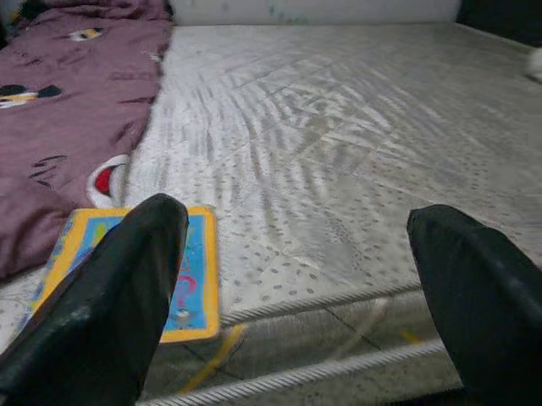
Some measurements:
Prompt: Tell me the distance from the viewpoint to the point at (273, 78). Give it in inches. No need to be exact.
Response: It's about 35in away.

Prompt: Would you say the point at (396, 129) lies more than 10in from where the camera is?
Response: Yes.

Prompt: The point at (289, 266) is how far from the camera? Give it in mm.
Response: The point at (289, 266) sits about 381mm away.

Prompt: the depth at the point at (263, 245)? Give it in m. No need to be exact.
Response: Looks like 0.41m.

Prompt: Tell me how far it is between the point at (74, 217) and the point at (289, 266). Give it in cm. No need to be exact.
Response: approx 26cm

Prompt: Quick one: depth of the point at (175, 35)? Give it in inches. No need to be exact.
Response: Somewhere near 48in.

